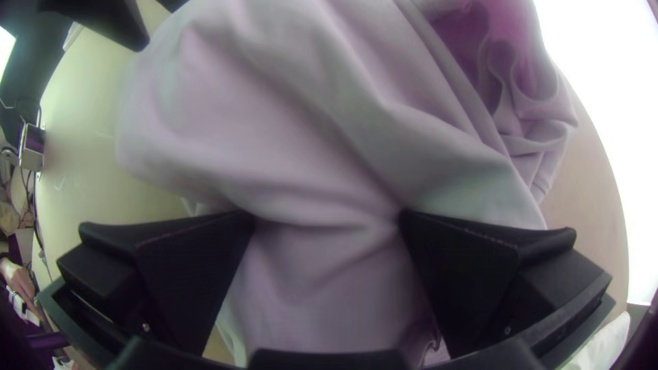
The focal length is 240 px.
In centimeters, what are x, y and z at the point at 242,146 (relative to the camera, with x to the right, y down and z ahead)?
(-3.1, -0.4, 8.1)

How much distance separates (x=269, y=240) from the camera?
0.090 m

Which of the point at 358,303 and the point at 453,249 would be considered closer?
the point at 453,249

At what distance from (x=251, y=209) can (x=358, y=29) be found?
0.267 ft

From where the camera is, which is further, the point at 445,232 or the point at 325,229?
the point at 325,229

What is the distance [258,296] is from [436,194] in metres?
0.084

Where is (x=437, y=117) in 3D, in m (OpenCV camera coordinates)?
(0.040, -0.015, 0.081)

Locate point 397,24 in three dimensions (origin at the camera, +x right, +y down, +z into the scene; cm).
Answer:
(2.7, -5.3, 8.0)

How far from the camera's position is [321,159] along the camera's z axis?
87 millimetres

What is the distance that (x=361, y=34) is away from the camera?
0.082 metres

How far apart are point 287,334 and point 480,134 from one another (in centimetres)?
11.5

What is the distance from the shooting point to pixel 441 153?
0.077 meters

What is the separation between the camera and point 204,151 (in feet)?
0.255

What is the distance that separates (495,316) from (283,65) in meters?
0.104

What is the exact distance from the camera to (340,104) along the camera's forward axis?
0.269ft

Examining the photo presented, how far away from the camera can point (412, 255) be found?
0.085 metres

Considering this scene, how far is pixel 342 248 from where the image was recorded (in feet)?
0.275

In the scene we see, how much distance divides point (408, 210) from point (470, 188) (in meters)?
0.027

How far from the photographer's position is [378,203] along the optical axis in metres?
0.091

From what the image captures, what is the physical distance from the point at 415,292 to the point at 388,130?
0.221ft
